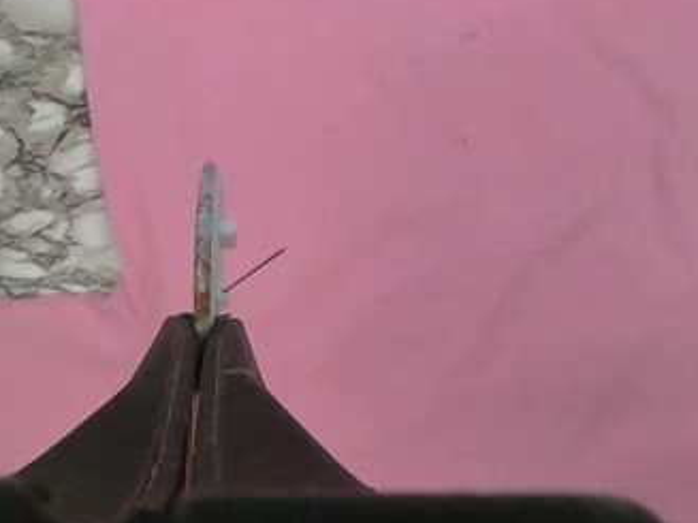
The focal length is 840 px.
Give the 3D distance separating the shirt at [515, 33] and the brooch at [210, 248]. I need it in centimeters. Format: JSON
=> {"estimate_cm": 28.2}
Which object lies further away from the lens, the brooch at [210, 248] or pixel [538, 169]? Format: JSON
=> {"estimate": "pixel [538, 169]"}
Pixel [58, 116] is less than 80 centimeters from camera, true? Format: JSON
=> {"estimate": true}
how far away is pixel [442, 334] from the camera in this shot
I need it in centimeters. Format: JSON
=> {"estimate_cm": 36.6}
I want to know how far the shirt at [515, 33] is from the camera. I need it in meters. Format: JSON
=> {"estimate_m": 0.382}
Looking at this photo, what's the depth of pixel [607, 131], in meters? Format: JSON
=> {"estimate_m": 0.376}
